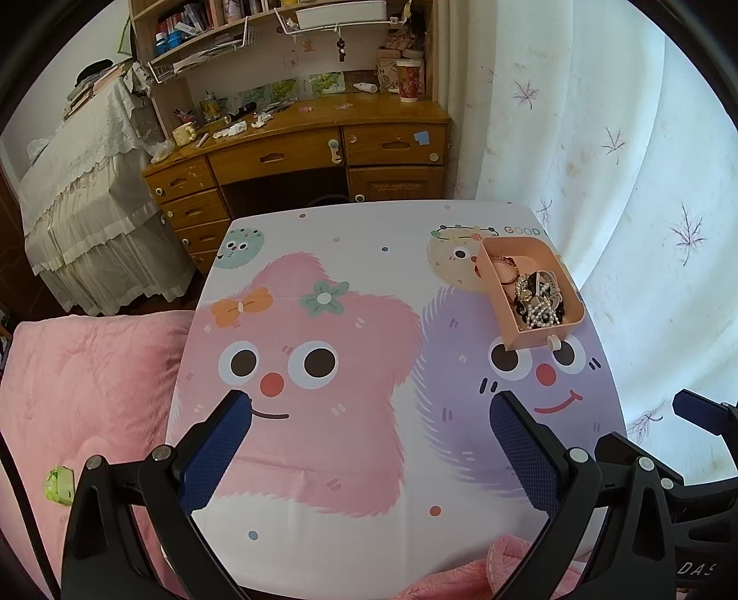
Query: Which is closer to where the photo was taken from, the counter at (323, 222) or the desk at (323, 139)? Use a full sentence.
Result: In the comparison between the counter at (323, 222) and the desk at (323, 139), the closer to the camera is the counter.
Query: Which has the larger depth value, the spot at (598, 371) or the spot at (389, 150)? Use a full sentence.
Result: Of the spot at (598, 371) and the spot at (389, 150), the more remote from the camera is the spot at (389, 150).
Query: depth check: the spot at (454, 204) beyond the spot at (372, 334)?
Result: Yes
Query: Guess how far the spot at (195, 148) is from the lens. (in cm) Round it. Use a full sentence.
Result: The depth of the spot at (195, 148) is 77 centimeters.
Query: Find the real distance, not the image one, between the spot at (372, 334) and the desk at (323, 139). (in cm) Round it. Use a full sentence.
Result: The estimated distance from the desk at (323, 139) to the spot at (372, 334) is 72 centimeters.
